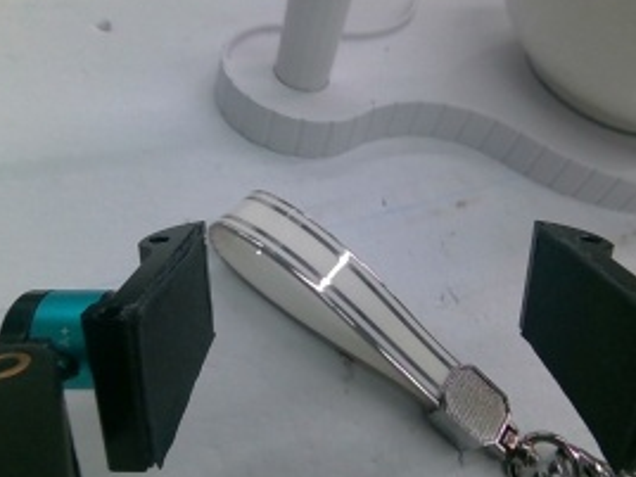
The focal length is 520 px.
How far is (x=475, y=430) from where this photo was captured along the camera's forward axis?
4.74 inches

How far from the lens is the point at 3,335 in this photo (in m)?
0.075

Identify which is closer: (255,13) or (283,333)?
(283,333)

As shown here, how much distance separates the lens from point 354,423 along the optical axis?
124 mm

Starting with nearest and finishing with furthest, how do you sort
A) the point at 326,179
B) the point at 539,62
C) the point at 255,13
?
the point at 326,179 < the point at 539,62 < the point at 255,13

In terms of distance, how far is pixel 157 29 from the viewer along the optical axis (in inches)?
8.04

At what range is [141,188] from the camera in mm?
153

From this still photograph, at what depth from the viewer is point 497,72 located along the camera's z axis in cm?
21.6

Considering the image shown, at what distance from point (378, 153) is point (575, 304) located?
111mm

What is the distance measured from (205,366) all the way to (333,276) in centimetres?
3.8

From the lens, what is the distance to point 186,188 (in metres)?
0.157

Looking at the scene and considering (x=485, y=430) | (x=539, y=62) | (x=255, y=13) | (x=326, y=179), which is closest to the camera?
(x=485, y=430)

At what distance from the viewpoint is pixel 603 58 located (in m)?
0.176

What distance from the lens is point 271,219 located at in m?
0.130

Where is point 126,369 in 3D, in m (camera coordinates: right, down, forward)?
(-0.025, 0.017, 0.067)

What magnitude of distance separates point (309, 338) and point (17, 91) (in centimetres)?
12.4

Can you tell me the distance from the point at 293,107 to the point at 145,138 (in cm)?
4.9

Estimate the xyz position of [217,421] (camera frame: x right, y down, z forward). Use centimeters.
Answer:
(-2.3, 4.2, 11.6)

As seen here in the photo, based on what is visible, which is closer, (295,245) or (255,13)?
(295,245)

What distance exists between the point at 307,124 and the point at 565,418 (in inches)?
4.59

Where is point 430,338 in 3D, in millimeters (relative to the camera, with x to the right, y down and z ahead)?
(29, 25, 130)

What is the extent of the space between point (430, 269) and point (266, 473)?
0.259 feet
